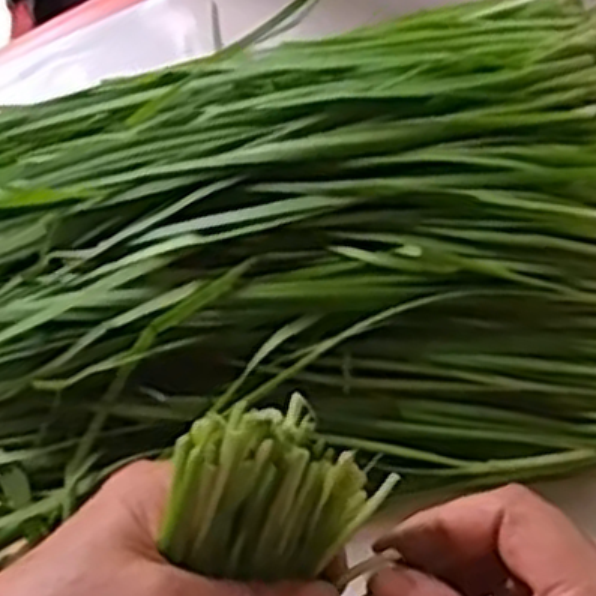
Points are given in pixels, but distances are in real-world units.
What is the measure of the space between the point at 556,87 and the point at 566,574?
8.11 inches

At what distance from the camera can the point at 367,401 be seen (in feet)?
1.36

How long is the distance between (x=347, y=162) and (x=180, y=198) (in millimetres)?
69

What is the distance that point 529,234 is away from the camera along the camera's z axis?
1.346 ft

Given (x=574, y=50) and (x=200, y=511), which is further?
(x=574, y=50)

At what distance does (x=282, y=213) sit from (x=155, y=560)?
0.16m

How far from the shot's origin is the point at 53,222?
456 millimetres

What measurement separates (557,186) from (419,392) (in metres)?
0.10

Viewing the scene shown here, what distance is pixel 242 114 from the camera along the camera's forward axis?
452mm

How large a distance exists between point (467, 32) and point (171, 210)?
0.14 meters

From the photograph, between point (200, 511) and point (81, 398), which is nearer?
point (200, 511)

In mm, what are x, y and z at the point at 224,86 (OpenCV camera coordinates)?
(-31, -91, 470)

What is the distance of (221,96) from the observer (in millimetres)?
465

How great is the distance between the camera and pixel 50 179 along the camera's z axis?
0.47 m

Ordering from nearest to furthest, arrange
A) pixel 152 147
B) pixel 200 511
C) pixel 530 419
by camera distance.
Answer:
1. pixel 200 511
2. pixel 530 419
3. pixel 152 147

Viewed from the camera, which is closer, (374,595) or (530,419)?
(374,595)

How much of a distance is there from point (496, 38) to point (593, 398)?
0.15 m

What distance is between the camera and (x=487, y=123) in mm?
424

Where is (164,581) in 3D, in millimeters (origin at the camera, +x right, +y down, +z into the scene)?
(-38, 80, 304)

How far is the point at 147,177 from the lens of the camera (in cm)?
45.0

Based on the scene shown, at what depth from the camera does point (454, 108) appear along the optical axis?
428 millimetres

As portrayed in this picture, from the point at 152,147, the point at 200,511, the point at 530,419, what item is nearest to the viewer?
the point at 200,511

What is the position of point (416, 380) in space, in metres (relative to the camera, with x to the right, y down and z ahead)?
(0.046, 0.032, 0.415)
